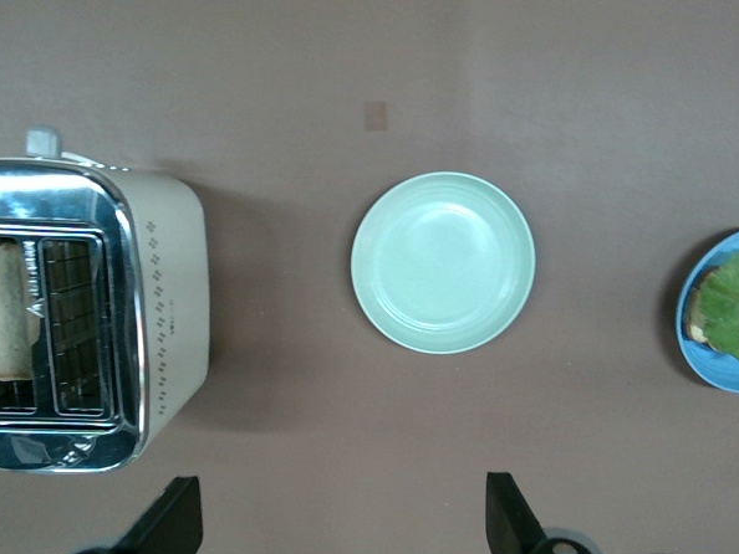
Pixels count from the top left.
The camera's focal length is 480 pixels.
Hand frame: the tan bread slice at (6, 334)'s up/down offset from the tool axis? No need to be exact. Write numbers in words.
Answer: up twenty-one millimetres
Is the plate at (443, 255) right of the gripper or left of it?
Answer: right
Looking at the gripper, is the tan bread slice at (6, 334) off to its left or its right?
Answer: left
